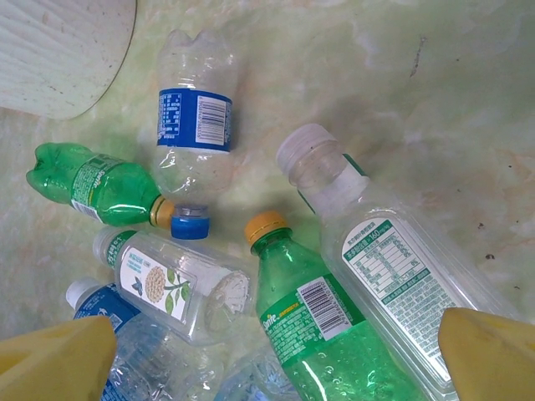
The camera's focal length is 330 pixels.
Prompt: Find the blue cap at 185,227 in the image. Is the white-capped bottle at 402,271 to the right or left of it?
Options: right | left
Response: right

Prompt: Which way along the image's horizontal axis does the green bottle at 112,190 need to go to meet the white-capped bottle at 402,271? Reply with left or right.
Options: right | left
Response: right

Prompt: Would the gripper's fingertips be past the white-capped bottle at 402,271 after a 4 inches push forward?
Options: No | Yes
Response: Yes

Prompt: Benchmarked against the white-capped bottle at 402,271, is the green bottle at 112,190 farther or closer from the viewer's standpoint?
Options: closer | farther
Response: farther

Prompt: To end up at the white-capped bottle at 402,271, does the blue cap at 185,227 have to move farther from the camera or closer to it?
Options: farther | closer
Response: closer

